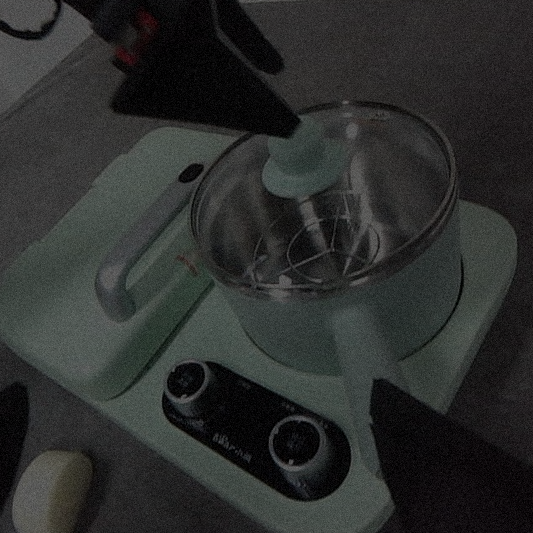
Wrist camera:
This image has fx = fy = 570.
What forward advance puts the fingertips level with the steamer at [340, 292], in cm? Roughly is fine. Approx. 16 cm
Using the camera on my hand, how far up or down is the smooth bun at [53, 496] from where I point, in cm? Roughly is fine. Down by 22 cm
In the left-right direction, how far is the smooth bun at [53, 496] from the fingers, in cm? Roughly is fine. Left by 10 cm
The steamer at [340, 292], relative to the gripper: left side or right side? Right
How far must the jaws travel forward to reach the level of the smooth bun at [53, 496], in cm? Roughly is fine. Approx. 21 cm
